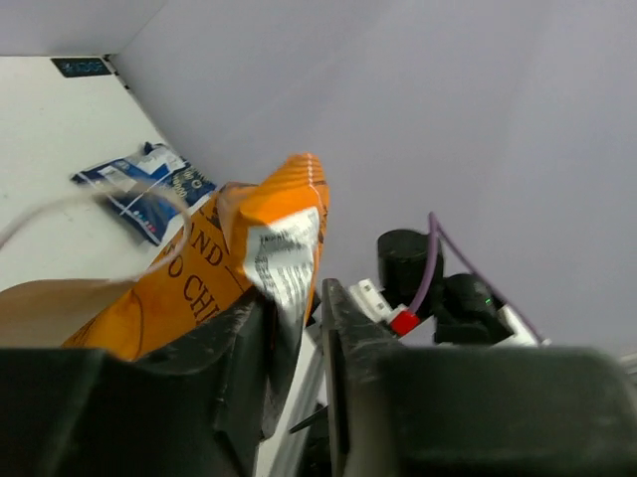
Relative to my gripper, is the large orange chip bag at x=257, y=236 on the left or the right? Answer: Left
